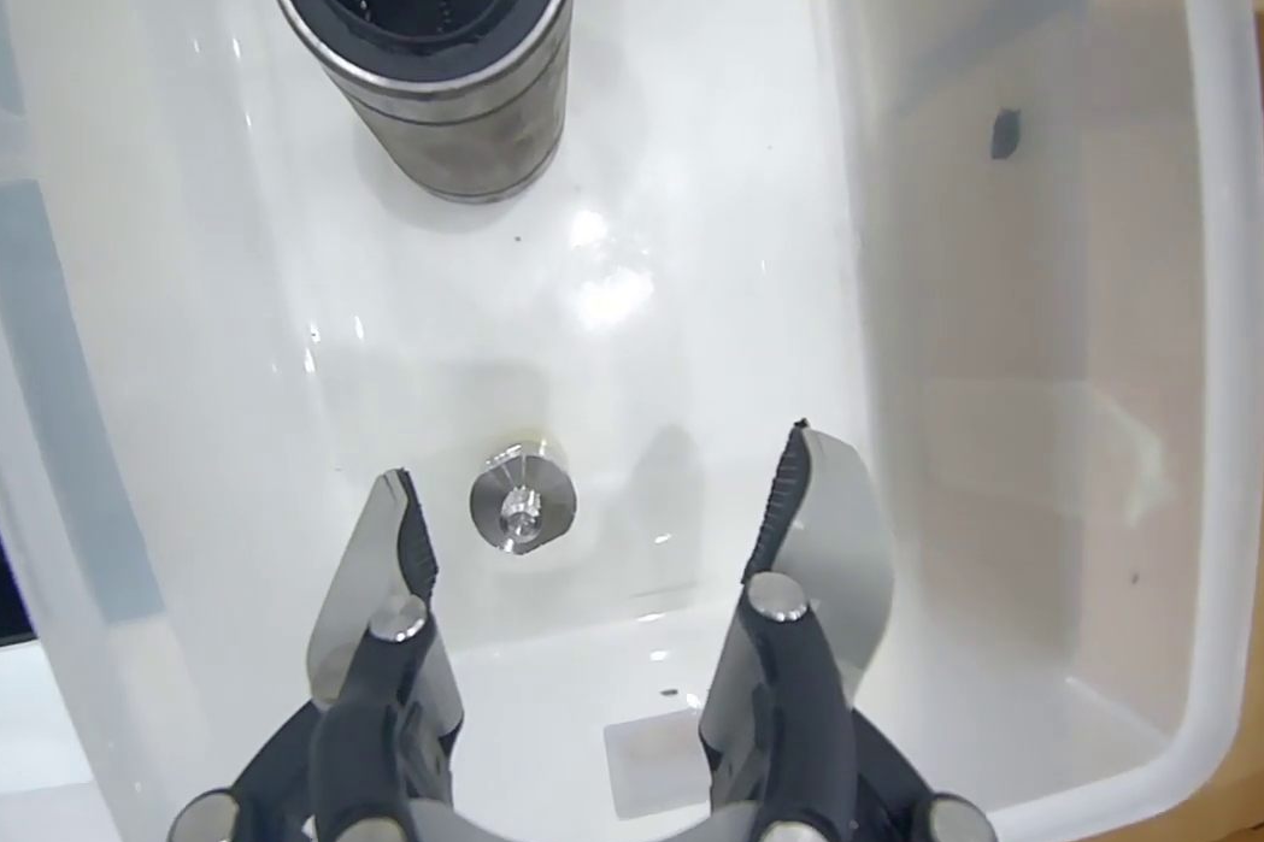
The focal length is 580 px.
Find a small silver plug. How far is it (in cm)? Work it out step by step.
Pixel: (519, 505)
Edges: (475, 523), (568, 474)
Span in pixels = √((568 − 475)² + (523 − 474)²) = 105 px
Real span ≈ 2.5 cm
Distance from the camera = focal length × real span / span in pixels = 580 × 2.5 / 105 = 13.8 cm
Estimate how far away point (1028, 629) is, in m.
0.14
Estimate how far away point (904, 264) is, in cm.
15.8
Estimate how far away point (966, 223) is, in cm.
13.3
